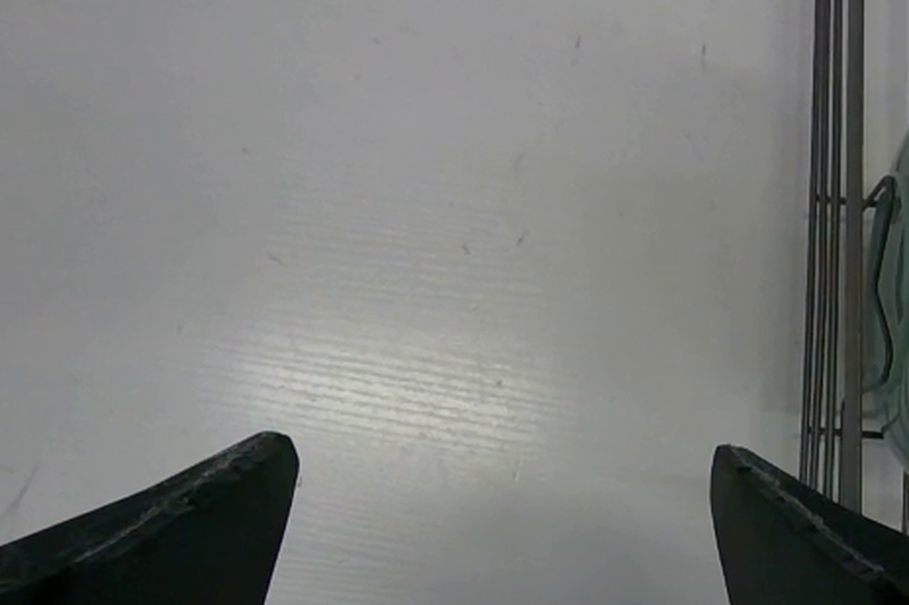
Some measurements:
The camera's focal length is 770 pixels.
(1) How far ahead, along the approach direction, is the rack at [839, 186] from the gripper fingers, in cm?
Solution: Approximately 22.6 centimetres
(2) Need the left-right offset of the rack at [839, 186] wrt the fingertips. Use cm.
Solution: Right: 15.5 centimetres
